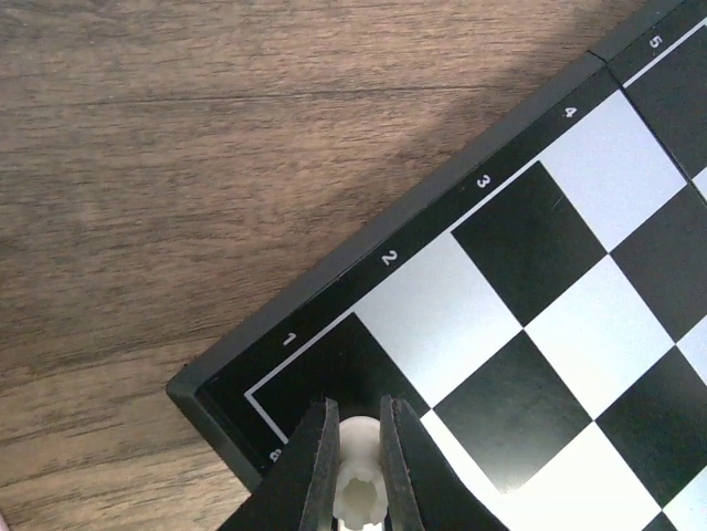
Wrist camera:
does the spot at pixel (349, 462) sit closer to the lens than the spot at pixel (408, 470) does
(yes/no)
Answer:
no
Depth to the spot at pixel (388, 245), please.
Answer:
roughly 4.3 in
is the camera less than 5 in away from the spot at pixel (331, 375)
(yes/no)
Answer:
yes
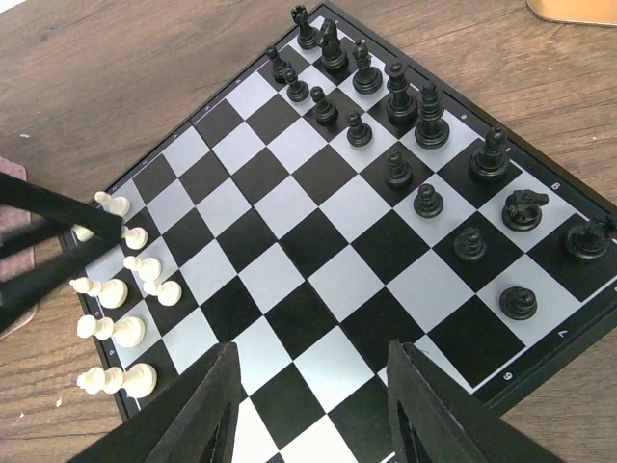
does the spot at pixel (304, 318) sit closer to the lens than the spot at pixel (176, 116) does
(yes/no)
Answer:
yes
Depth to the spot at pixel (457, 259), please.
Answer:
roughly 7.6 in
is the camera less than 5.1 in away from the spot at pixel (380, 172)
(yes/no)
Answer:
no
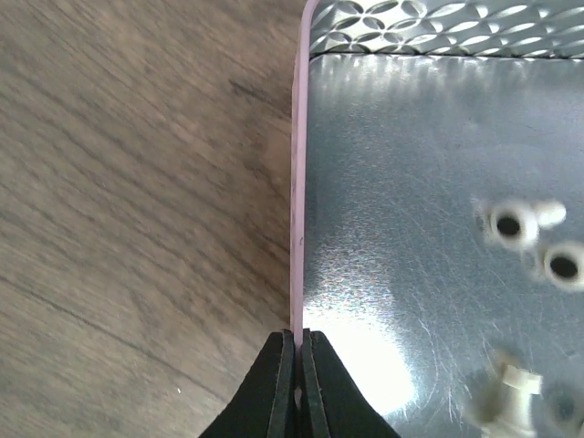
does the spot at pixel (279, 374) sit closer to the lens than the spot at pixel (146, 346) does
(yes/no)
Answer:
yes
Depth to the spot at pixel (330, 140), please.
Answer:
roughly 4.8 in
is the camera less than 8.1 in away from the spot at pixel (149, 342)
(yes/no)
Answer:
yes
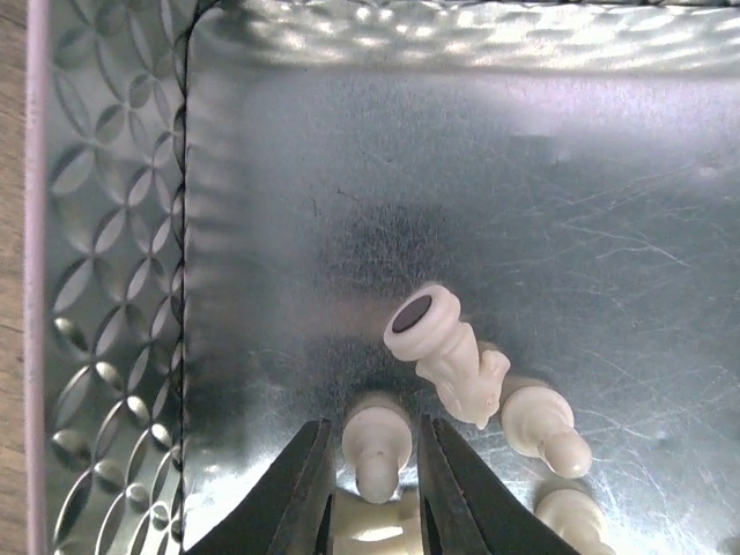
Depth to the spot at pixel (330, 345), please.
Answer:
roughly 4.2 in
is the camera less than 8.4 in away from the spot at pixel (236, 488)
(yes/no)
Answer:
yes
